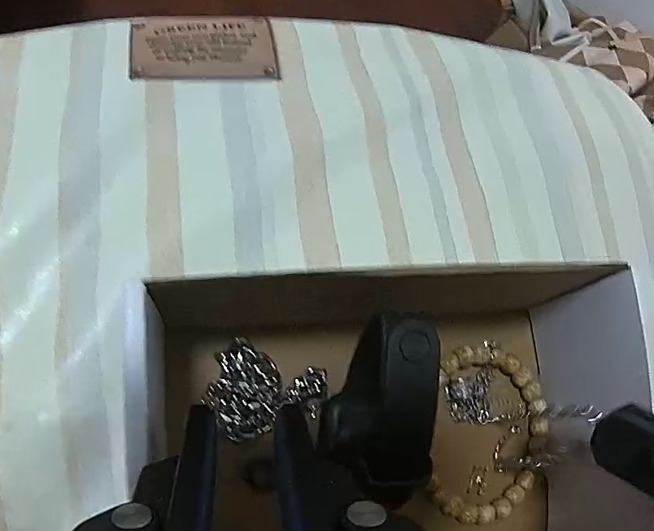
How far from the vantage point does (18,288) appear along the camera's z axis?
6.92 inches

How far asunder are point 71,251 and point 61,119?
6.8cm

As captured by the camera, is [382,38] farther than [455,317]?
Yes

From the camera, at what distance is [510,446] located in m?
0.21

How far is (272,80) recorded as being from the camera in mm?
235

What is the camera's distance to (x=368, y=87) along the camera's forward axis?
9.79 inches

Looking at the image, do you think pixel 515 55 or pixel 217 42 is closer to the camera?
pixel 217 42

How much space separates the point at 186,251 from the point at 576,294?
167mm

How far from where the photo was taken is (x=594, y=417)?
0.606 feet

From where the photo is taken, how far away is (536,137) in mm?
270

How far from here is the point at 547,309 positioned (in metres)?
0.22

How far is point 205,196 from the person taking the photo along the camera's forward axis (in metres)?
0.21

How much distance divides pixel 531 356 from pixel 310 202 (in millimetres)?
128

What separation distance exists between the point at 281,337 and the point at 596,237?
194mm

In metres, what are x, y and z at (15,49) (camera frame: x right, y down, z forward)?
(-0.158, -0.118, 0.207)

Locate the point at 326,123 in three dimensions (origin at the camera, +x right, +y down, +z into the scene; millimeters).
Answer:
(1, -68, 235)

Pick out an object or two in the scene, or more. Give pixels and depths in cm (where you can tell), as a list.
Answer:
- open cardboard box (592, 355): 18.8 cm
- wooden bead bracelet (527, 388)
- black watch (389, 404): 14.9 cm
- silver chain (246, 388)

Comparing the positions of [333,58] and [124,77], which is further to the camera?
[333,58]
